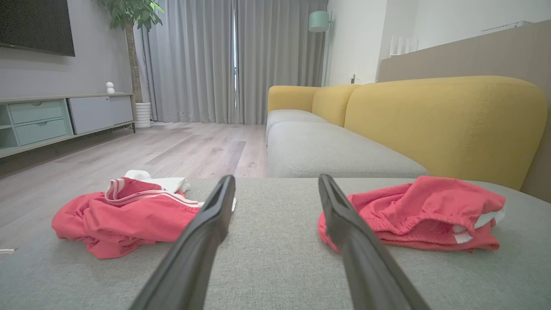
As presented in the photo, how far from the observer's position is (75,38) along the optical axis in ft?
6.776

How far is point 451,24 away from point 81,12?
11.218 feet

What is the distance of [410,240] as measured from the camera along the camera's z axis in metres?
0.282

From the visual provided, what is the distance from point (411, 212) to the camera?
0.311 m

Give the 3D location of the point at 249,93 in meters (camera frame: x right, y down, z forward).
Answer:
(-0.444, -1.224, 3.602)

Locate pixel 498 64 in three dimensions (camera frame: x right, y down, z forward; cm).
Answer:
(94.2, -42.4, 83.5)

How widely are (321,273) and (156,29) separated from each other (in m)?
4.183

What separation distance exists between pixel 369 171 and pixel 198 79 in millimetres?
3494

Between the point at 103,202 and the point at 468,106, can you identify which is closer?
the point at 103,202

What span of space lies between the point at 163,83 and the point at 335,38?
9.125ft

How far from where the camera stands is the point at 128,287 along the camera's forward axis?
22.2 cm

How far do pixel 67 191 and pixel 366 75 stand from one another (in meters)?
2.455

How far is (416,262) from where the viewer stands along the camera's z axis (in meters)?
0.262

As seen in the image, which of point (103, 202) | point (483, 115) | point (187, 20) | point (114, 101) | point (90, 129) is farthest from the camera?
point (187, 20)

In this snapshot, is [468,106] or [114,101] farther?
[114,101]

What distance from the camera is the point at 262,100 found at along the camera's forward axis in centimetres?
365.0

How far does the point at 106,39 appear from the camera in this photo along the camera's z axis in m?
2.496

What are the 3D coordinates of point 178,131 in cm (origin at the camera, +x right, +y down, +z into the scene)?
(-131.2, -44.0, 282.5)

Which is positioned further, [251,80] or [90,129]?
[251,80]

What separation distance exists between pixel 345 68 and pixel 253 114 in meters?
1.710

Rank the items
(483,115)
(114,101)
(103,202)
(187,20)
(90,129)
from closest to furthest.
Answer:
1. (103,202)
2. (483,115)
3. (90,129)
4. (114,101)
5. (187,20)

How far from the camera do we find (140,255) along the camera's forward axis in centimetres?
26.3

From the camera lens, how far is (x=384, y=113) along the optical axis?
1.160m
